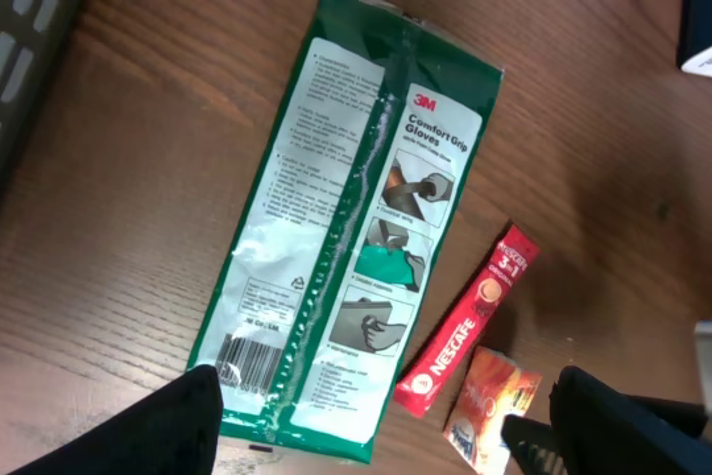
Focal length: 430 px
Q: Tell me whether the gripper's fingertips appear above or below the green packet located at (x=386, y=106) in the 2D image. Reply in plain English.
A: In the 2D image, the gripper's fingertips are below the green packet located at (x=386, y=106).
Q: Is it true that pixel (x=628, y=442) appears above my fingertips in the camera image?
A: No.
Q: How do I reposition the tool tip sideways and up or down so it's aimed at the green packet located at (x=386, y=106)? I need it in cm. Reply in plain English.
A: The end effector points straight at the green packet after shifting 0.3 cm to the right and 2.6 cm up.
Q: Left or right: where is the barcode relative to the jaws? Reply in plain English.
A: To bring the tool in line with the barcode, nudge it left.
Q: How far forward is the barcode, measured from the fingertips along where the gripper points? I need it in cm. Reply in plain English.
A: Along the tool axis, the barcode sits beyond the tool tip by 13.5 cm.
